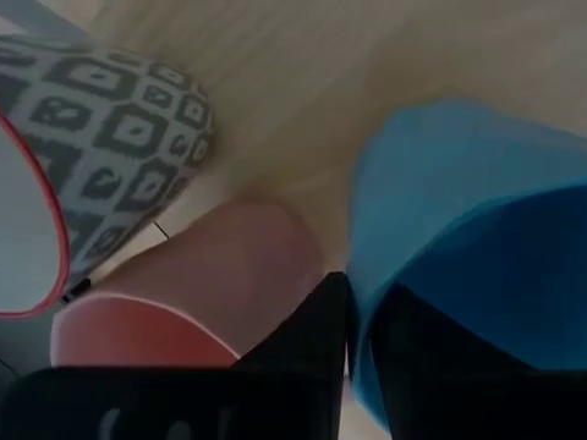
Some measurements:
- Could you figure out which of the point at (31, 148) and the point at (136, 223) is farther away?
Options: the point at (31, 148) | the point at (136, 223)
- the point at (136, 223)
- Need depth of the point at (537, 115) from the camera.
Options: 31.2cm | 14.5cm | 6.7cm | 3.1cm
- 14.5cm
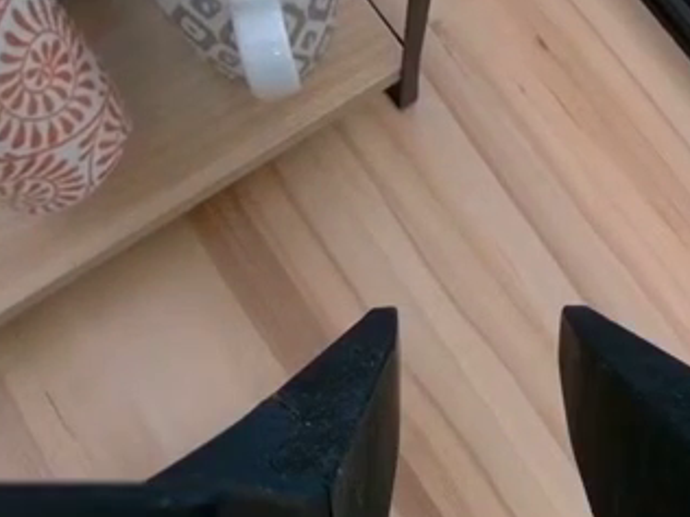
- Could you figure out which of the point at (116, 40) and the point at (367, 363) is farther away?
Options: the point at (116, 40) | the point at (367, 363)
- the point at (116, 40)
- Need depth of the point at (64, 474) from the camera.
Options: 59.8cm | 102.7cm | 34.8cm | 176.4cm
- 34.8cm
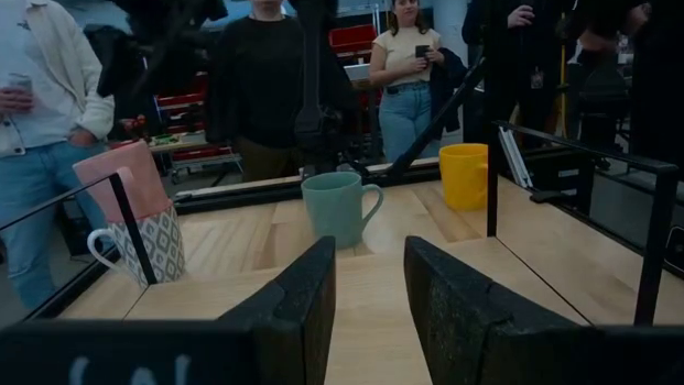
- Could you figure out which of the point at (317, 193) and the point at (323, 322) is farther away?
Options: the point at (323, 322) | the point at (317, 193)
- the point at (317, 193)
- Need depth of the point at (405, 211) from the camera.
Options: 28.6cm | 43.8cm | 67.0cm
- 67.0cm
